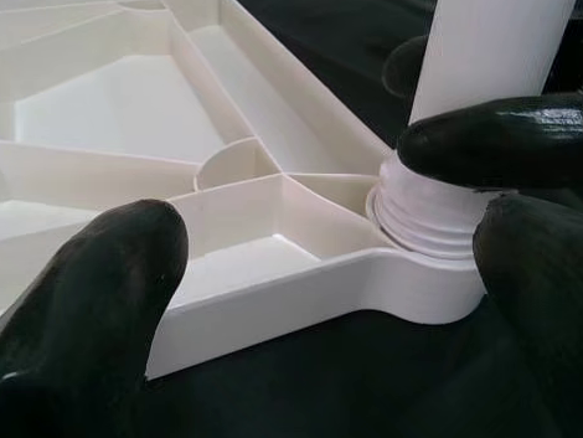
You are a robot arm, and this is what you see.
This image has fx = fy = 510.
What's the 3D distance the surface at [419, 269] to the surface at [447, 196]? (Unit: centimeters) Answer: About 3.1 centimeters.
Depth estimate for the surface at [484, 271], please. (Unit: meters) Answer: About 0.101 meters.
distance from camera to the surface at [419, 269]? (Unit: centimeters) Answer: About 18.6 centimeters.
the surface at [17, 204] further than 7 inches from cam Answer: Yes.
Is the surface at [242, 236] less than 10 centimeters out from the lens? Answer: No.
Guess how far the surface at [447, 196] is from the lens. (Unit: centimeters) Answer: About 16.9 centimeters.
